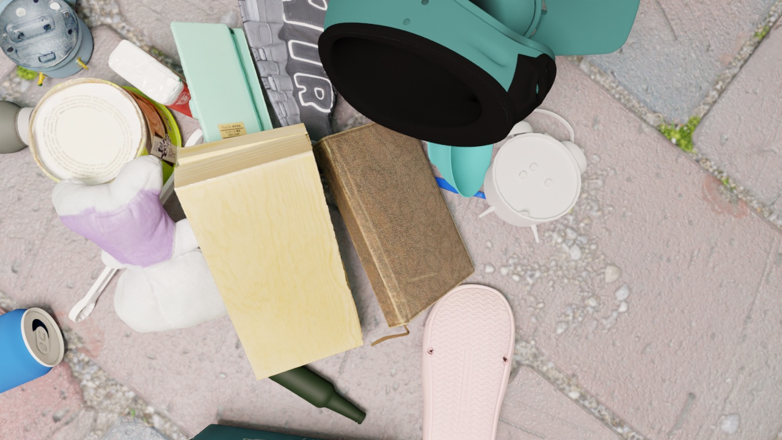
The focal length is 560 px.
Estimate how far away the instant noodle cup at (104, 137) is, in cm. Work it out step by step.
Edges: (28, 132), (180, 132)
True size ≈ 16.8 cm
Apparent size = 180 − 28 = 152 px
Distance = focal length × true size / apparent size = 560 × 16.8 / 152 = 61.9 cm
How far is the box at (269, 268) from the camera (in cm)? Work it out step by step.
Edges: (235, 137), (298, 366)
True size ≈ 24.5 cm
Apparent size = √((298 − 235)² + (366 − 137)²) = 238 px
Distance = focal length × true size / apparent size = 560 × 24.5 / 238 = 57.6 cm
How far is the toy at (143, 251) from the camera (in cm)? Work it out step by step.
Edges: (130, 161), (206, 322)
True size ≈ 18.8 cm
Apparent size = √((206 − 130)² + (322 − 161)²) = 178 px
Distance = focal length × true size / apparent size = 560 × 18.8 / 178 = 59.1 cm
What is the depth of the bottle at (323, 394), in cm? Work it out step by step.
Edges: (284, 371), (363, 419)
True size ≈ 10.8 cm
Apparent size = √((363 − 284)² + (419 − 371)²) = 92 px
Distance = focal length × true size / apparent size = 560 × 10.8 / 92 = 65.7 cm
